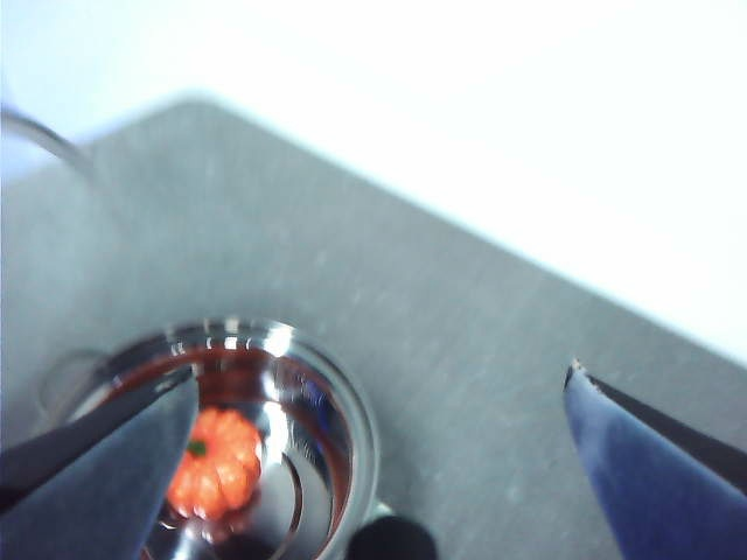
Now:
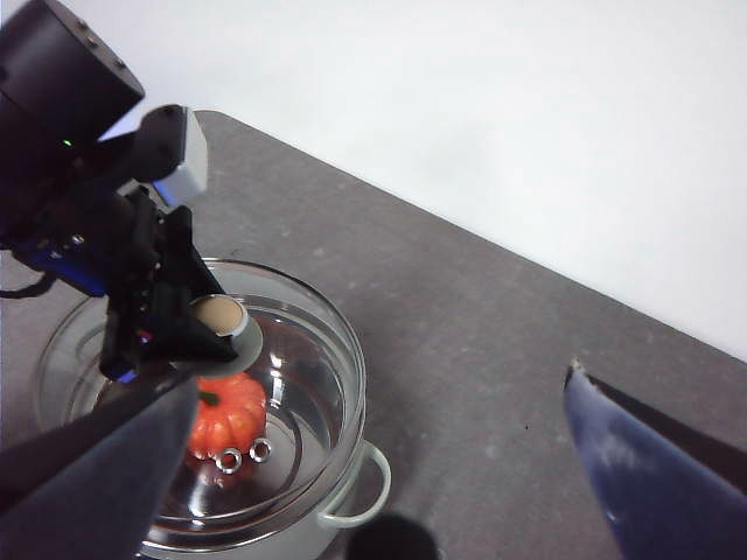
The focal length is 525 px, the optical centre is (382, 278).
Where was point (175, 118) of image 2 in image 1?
moved
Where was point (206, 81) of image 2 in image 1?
[197, 69]
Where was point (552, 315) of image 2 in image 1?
[576, 333]
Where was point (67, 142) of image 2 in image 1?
moved
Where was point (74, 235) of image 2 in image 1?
moved
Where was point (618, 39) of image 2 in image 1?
[661, 29]
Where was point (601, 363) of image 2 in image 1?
[631, 388]
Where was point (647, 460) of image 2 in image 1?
on the gripper
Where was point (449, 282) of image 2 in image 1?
[463, 296]
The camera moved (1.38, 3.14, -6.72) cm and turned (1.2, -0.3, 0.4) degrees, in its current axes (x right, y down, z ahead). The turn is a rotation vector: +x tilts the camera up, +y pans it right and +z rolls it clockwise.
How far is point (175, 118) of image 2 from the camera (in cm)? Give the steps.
Same point in image 1: it moved, so can't triangulate
Depth ≈ 28.4 cm
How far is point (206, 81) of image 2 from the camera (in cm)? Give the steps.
Same point in image 1: (197, 69)
Lens distortion: small
With the camera's turn undone = (197, 69) rotated by (-1.2, 0.3, -0.4) degrees = (200, 83)
Disparity in x = 200 − 206 = -6 px, too small to triangulate
Depth ≈ 99.0 cm
